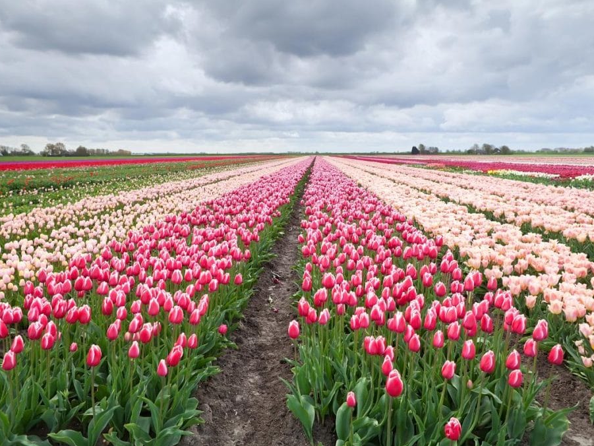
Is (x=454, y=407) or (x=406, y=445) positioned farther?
(x=454, y=407)

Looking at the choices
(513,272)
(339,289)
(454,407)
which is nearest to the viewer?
(454,407)

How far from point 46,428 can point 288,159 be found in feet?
230

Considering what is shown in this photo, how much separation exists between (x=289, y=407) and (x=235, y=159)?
69.1 metres

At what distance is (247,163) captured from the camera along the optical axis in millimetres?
48711

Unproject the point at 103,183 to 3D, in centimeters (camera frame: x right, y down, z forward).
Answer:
(-1041, -211, 2126)

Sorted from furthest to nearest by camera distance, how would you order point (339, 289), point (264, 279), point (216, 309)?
point (264, 279) > point (216, 309) > point (339, 289)

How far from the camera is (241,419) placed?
354 centimetres

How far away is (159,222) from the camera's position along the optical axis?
701cm

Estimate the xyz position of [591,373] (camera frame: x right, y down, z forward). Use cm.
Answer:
(263, 134, 363)

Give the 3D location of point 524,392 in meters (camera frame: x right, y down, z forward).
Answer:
(1.68, 1.25, 2.99)

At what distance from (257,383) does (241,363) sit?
40 cm

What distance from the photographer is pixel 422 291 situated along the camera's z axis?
5196 mm

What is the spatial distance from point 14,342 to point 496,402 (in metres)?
3.56

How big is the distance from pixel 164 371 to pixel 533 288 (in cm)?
359

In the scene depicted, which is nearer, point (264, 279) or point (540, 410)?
point (540, 410)

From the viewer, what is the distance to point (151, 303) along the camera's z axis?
329 centimetres

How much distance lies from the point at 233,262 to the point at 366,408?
12.4 feet

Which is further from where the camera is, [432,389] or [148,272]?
[148,272]

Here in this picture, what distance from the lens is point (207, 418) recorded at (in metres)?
3.42

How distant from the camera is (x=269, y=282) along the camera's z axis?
7038mm

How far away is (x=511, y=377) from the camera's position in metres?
2.61

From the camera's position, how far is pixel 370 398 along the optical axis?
301cm
